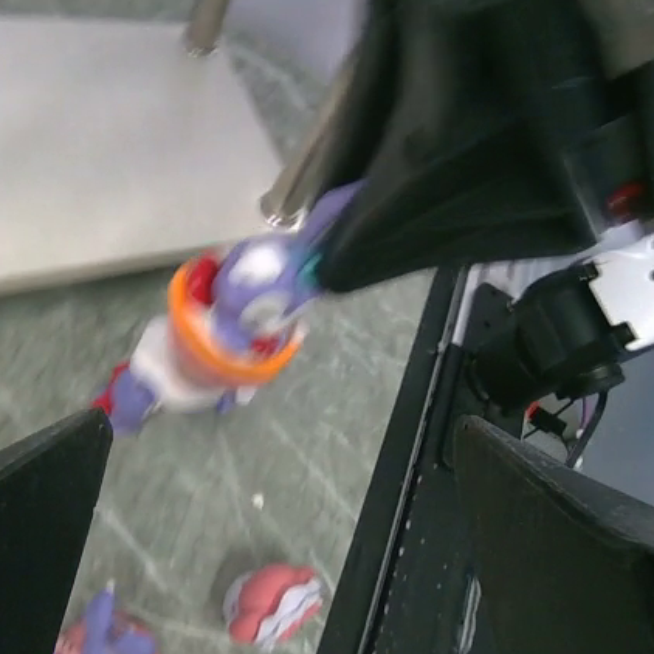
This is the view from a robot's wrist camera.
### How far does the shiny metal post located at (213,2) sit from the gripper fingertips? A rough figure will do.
around 397 millimeters

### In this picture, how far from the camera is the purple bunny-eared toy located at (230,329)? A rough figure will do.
around 189 millimeters

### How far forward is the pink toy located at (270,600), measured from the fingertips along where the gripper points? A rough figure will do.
around 25 millimeters

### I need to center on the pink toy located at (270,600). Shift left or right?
left

